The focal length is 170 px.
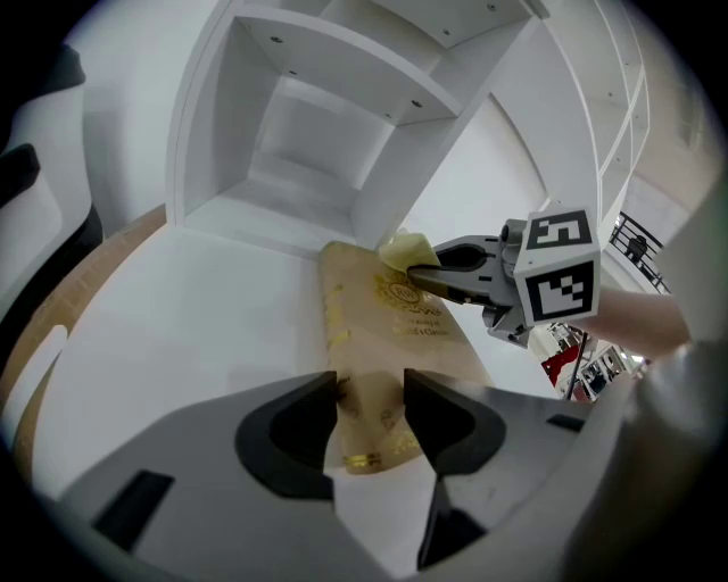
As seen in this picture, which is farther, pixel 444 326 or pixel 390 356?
pixel 444 326

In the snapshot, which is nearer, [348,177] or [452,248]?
[452,248]

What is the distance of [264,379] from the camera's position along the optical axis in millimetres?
109

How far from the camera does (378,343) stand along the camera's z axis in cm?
12.9

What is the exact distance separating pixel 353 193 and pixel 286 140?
19.9 centimetres

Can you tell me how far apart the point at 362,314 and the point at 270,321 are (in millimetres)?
85

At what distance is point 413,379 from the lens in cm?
8.5

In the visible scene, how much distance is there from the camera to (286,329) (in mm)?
146

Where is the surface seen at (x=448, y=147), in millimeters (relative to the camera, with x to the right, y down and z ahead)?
(95, -165, 153)

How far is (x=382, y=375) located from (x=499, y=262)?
15.8 cm

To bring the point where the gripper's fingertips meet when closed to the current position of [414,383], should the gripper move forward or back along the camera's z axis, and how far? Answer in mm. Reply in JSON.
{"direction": "back", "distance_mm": 27}

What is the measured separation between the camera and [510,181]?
0.428 m

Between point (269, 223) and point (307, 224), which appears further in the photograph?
point (307, 224)

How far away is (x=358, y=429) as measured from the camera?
0.293ft

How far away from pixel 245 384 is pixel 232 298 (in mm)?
81

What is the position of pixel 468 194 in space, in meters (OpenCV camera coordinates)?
(0.320, -0.298, 0.456)

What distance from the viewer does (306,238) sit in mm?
245

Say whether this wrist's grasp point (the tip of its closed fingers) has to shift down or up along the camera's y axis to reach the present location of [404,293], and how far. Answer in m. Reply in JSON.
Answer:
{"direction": "up", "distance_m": 0.048}

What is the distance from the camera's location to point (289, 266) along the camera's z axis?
20.1cm

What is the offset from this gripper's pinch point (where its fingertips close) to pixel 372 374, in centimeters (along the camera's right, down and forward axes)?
(-0.4, 0.8, 0.5)

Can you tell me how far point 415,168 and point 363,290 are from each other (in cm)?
17.0

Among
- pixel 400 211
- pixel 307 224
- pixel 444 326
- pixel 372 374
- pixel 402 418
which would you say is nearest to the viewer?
pixel 402 418

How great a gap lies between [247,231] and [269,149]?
25.5 centimetres

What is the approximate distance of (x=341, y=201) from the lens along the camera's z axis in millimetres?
394

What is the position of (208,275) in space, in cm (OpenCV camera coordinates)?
(-15.9, -1.4, 13.7)

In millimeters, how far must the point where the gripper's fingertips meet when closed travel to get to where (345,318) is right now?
45

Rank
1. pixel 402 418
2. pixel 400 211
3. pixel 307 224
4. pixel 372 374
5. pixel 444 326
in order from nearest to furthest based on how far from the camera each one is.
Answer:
pixel 402 418 < pixel 372 374 < pixel 444 326 < pixel 400 211 < pixel 307 224
